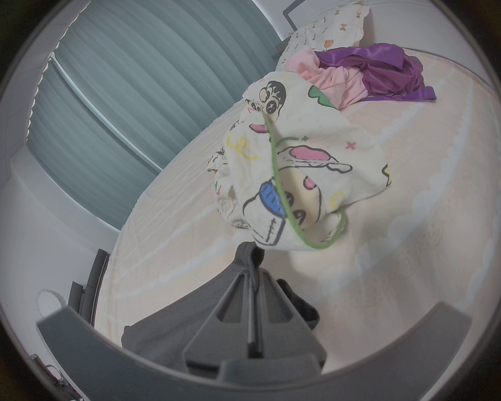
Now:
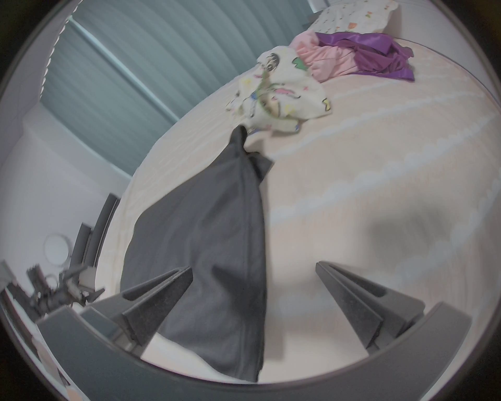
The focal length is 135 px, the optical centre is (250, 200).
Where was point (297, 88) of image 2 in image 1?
[334, 146]
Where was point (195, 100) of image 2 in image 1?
[177, 148]
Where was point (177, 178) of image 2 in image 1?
[159, 278]
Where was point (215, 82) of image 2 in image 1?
[196, 128]
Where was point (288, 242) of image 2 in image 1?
out of view
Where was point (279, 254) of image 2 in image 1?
out of view
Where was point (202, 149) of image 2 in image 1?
[184, 236]
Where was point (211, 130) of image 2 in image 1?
[193, 200]
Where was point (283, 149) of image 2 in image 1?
[330, 278]
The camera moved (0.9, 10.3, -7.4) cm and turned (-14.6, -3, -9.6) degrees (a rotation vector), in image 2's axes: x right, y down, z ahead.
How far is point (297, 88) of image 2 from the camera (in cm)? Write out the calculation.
In image 1: (334, 146)
Lens distortion: too large to triangulate
Depth by eye ≈ 14.4 cm
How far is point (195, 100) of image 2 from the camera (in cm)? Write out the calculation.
In image 1: (177, 148)
Lens distortion: too large to triangulate
Depth by eye ≈ 116.6 cm
